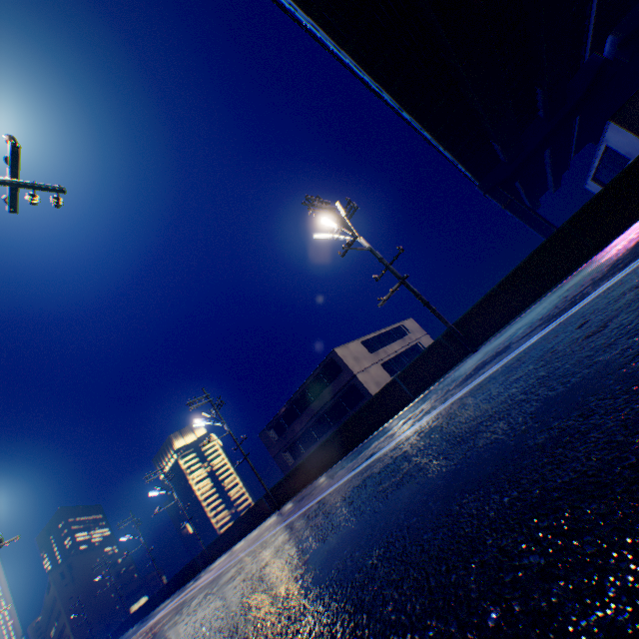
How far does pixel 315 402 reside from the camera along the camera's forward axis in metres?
31.4

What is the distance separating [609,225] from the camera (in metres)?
9.67

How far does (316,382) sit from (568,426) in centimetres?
3080

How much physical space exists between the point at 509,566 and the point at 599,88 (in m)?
52.4

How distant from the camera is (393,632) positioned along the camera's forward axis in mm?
1238

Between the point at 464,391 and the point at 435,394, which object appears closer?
the point at 464,391

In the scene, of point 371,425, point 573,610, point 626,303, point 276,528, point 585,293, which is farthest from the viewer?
point 371,425

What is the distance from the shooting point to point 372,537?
7.82 ft

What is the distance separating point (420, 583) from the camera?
4.57ft

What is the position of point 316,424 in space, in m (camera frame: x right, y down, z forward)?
(-0.36, 10.78, 32.69)

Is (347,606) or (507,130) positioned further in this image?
(507,130)

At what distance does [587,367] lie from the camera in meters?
2.15

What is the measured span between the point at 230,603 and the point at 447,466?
3990 mm

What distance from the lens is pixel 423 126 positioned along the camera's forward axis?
24.1 meters

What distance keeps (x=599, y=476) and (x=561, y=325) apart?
3643 mm

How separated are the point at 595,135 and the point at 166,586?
105590mm

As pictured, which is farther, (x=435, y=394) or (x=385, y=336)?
(x=385, y=336)

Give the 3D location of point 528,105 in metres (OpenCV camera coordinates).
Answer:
(22.05, -22.58, 33.69)

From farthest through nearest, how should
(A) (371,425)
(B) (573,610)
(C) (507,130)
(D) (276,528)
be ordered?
1. (C) (507,130)
2. (A) (371,425)
3. (D) (276,528)
4. (B) (573,610)

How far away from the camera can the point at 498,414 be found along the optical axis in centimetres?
273

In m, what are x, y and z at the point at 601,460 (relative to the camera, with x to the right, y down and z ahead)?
(1.07, 0.54, 1.21)

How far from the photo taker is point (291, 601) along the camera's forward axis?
2.50 meters

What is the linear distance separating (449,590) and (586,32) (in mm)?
46260
